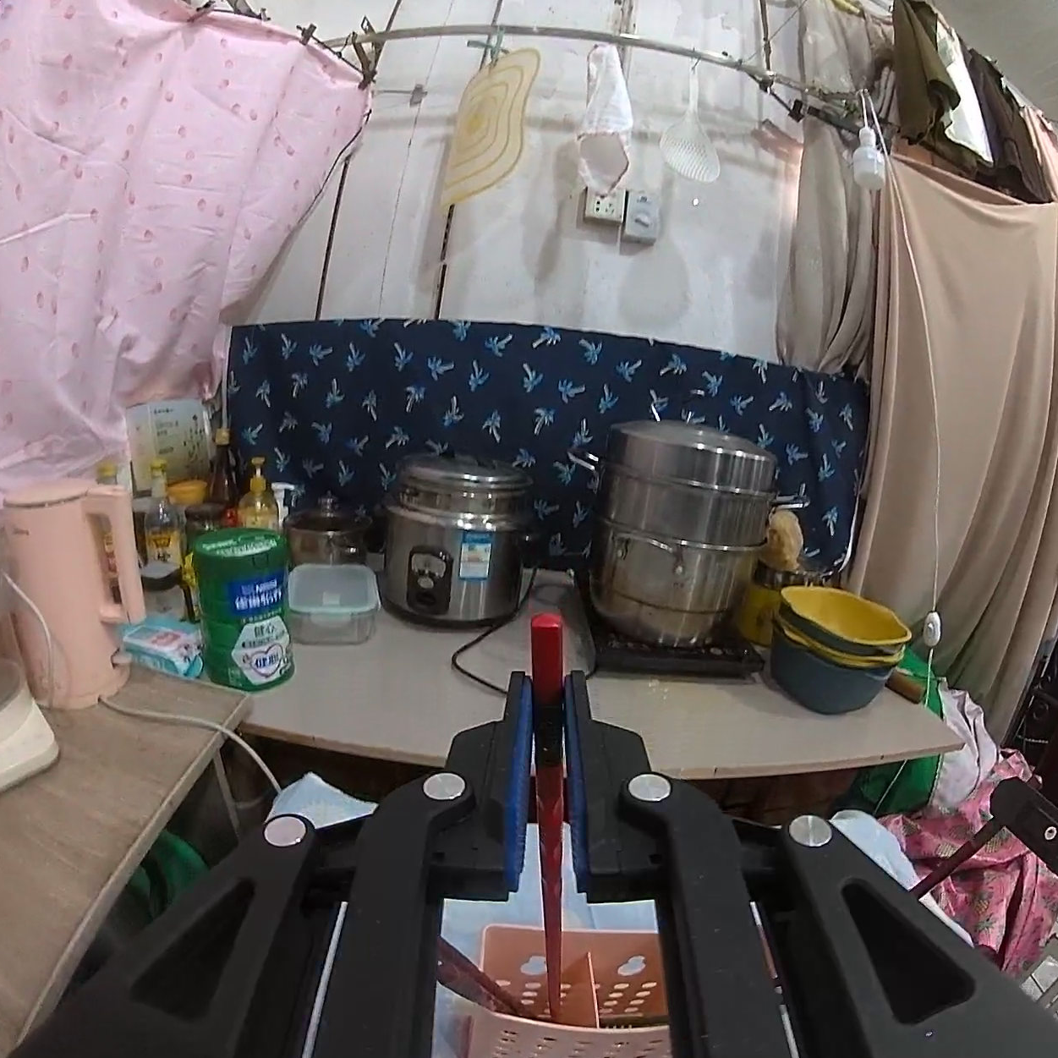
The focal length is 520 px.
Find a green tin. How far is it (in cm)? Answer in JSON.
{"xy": [245, 610], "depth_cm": 53.5}
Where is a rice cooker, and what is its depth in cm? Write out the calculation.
Pixel: (453, 541)
Edge pixels: (386, 534), (524, 549)
Apparent size = √((524 - 386)² + (549 - 534)²) = 139 px
Real size ≈ 22.6 cm
Distance from the camera = focal length × real size / apparent size = 520 × 22.6 / 139 = 84.5 cm
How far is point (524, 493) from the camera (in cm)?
86.0
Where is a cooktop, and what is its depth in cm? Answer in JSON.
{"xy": [680, 655], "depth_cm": 76.3}
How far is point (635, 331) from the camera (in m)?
1.09
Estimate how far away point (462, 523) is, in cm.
78.0
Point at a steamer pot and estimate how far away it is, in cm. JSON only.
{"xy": [680, 541], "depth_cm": 71.1}
